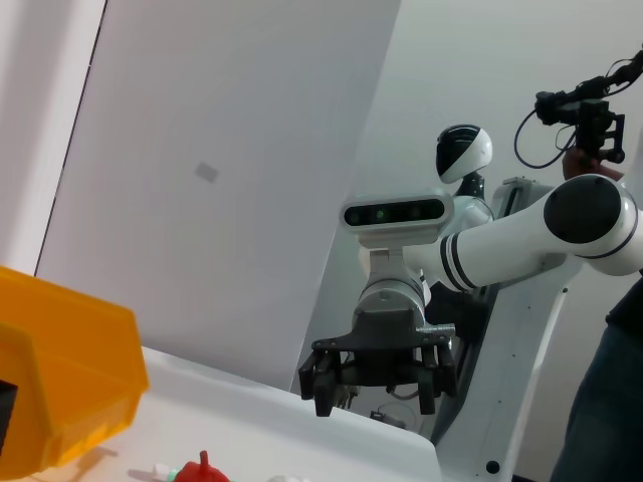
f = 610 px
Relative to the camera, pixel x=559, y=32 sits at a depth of 235.9 cm.
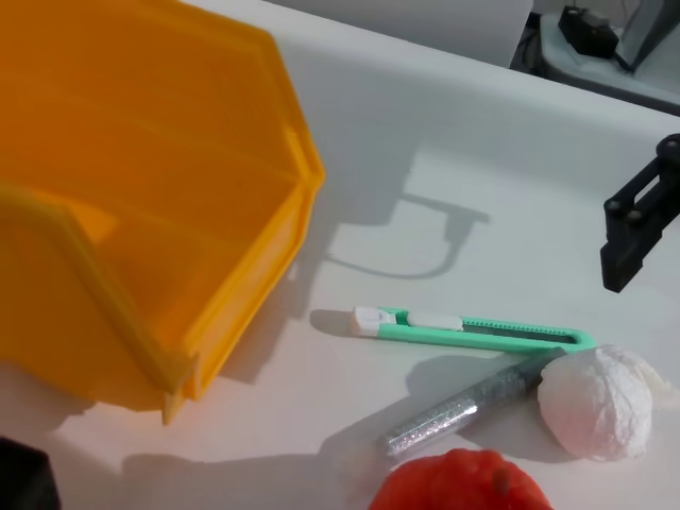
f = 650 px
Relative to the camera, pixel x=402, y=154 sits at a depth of 44.4 cm.
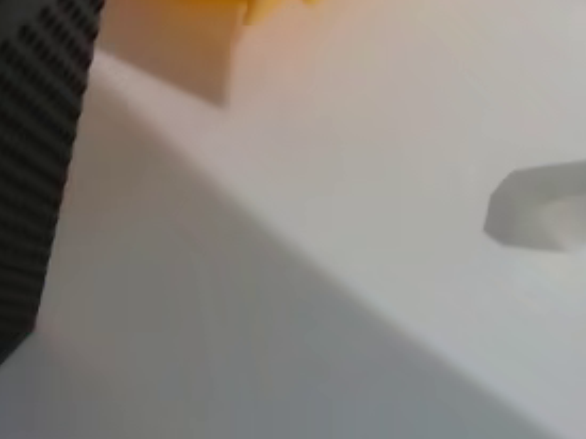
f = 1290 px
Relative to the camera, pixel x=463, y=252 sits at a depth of 26.2 cm.
